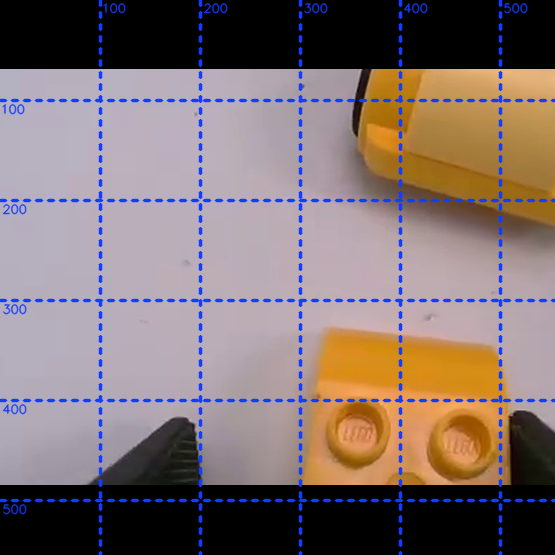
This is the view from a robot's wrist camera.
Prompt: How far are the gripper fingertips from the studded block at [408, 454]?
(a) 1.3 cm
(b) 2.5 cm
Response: a

